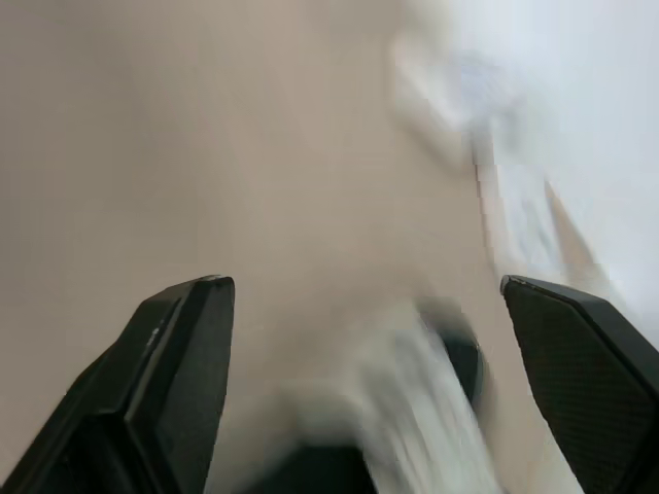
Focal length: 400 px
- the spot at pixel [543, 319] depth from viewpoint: 8.5 cm
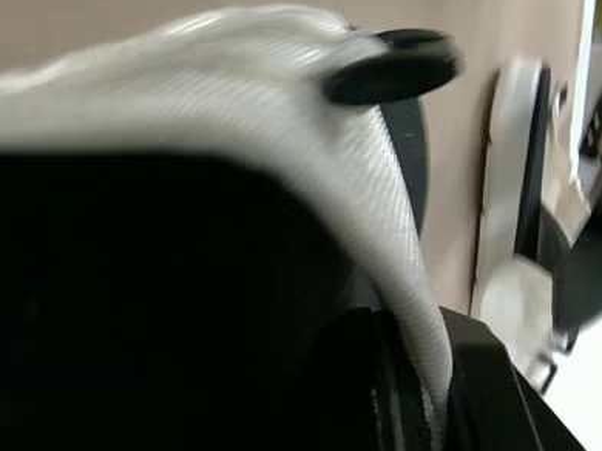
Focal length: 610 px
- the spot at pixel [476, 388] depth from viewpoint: 6.4 cm
